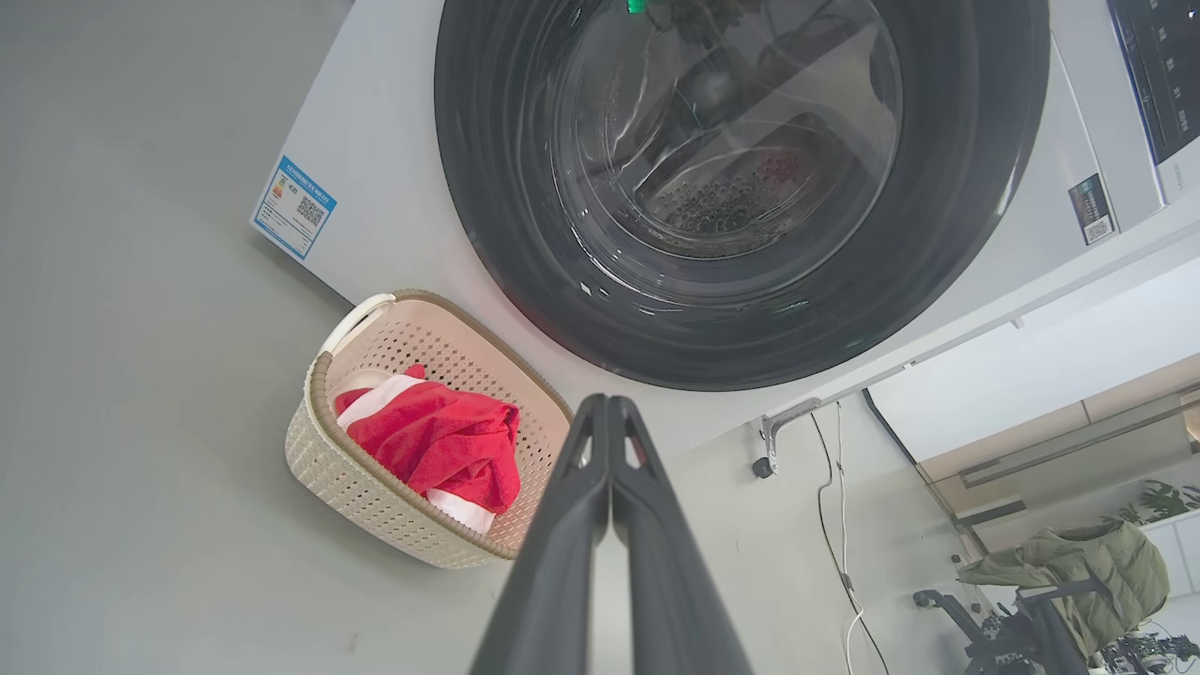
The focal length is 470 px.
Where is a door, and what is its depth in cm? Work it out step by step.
Pixel: (957, 234)
Edges: (451, 195), (1012, 195)
Size in pixels = 1012 - 451 = 561 px
Actual size ≈ 44.1 cm
Distance = focal length × actual size / size in pixels = 470 × 44.1 / 561 = 36.9 cm
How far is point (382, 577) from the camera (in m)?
0.427
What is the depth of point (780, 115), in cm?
39.7
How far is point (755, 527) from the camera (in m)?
1.051
